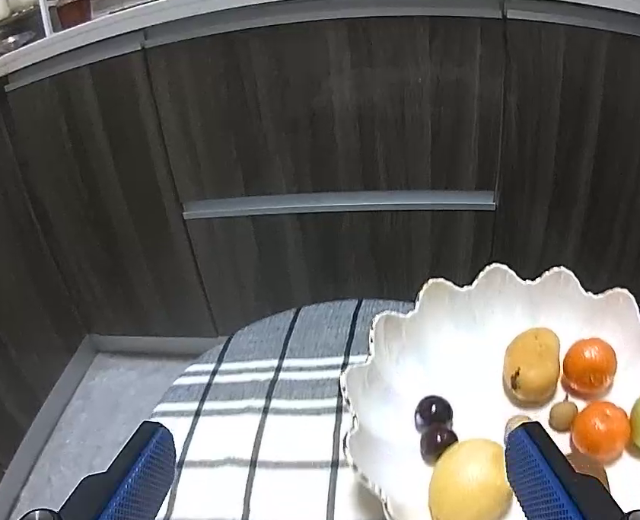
Along the viewing axis, the surface at 114,306 lies beyond the surface at 437,39 by 39.4 cm.
Of the surface at 103,321 and the surface at 390,215, the camera is farther from the surface at 103,321.
Along the viewing axis, the surface at 185,25 lies beyond the surface at 309,372 by 27.1 cm.
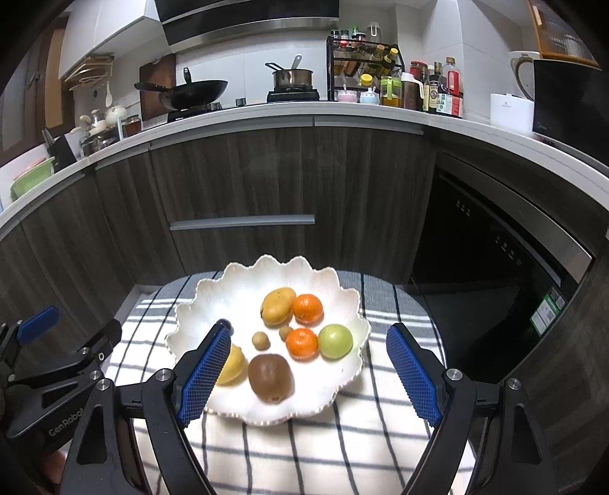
Along the viewing axis, the surface at 381,251 lies beyond the surface at 353,424 by 65.7 cm.
Of the surface at 381,407 and the surface at 199,269, the camera is farther from the surface at 199,269.
Along the viewing axis, the surface at 271,84 lies beyond the surface at 271,216 by 13.9 cm.
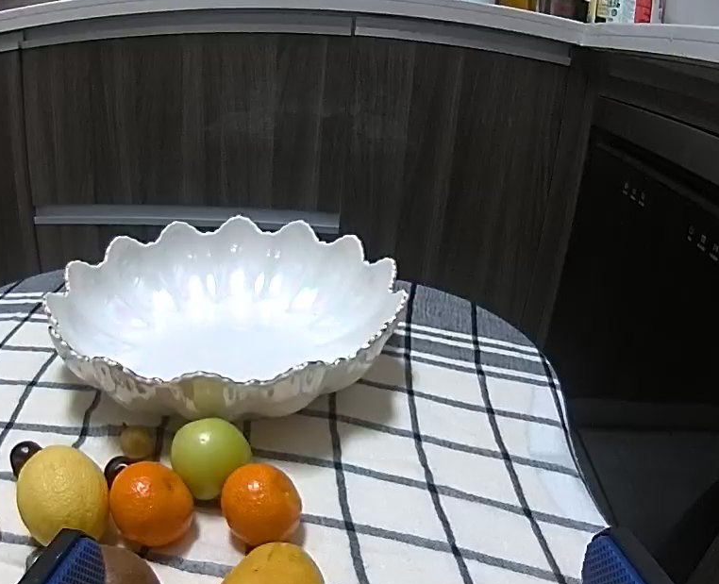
Along the viewing axis, the surface at 26,82 lies beyond the surface at 380,265 by 37.9 cm.
Of the surface at 460,35 and the surface at 409,495, the camera is farther from the surface at 460,35.
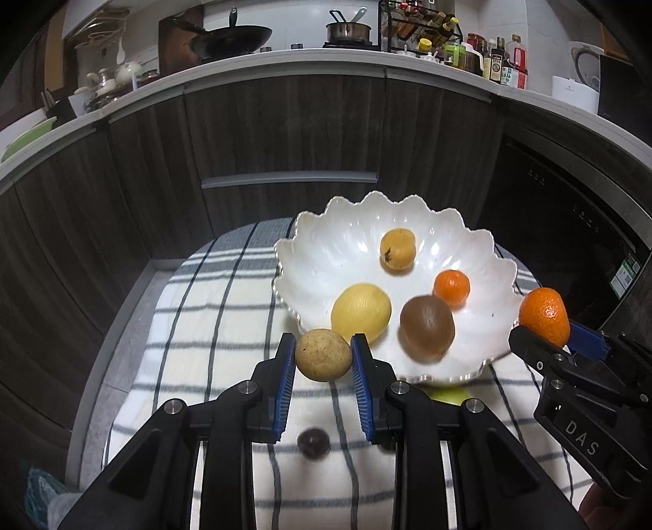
Along the viewing axis, the surface at 283,149 lies beyond the surface at 153,429 by 62.9 cm.
Of the surface at 297,465 and the surface at 408,365, the camera is farther from the surface at 408,365.
